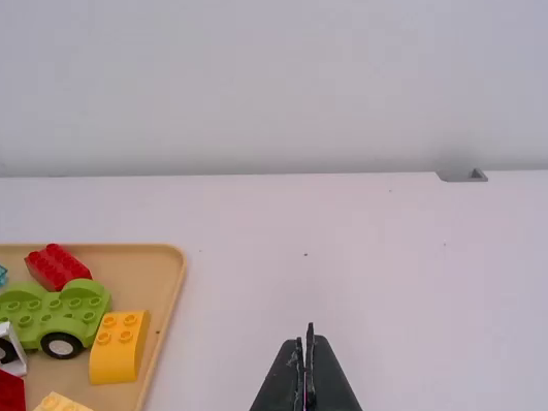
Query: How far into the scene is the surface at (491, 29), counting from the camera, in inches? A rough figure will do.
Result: Looks like 19 in.
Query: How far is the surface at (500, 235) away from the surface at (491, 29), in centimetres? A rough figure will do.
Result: It comes to 26 cm.
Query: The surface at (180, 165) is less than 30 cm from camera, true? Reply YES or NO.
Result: NO
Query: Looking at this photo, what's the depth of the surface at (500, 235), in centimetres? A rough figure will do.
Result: Estimated at 43 cm.
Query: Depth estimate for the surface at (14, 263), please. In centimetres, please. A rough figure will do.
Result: The camera is 41 cm from the surface at (14, 263).
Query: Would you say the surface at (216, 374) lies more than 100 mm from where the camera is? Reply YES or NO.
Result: YES
